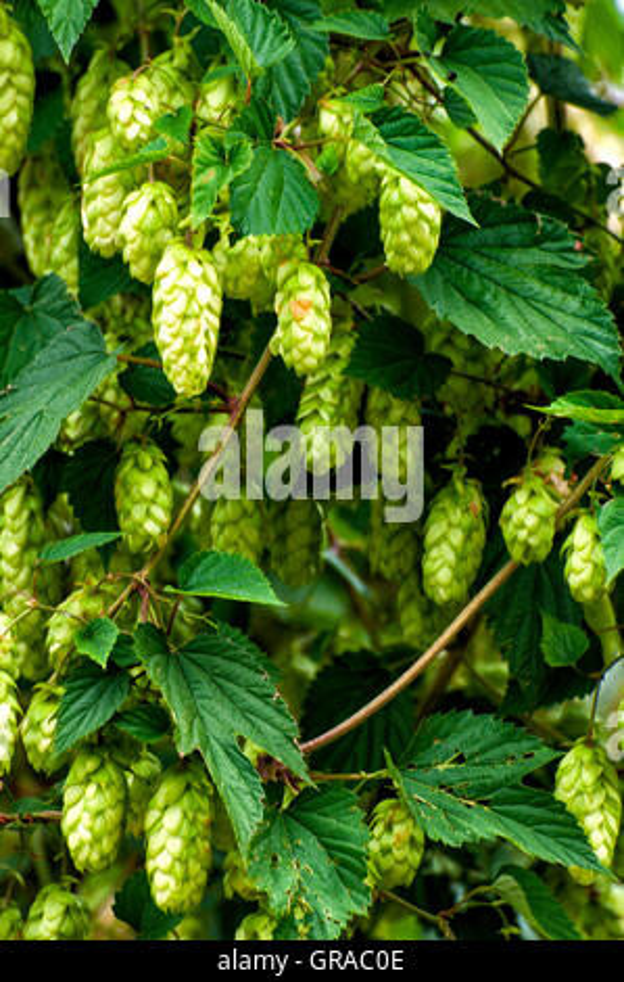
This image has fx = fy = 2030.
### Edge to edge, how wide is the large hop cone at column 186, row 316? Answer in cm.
Around 1.9 cm

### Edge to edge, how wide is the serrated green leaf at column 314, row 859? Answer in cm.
Around 4.4 cm

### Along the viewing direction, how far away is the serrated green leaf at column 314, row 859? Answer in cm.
Around 60.5 cm

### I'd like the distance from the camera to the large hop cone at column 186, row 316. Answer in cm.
Around 58.6 cm

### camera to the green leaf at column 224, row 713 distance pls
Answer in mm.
Around 596 mm

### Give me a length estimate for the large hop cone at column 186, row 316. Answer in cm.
Around 4.4 cm

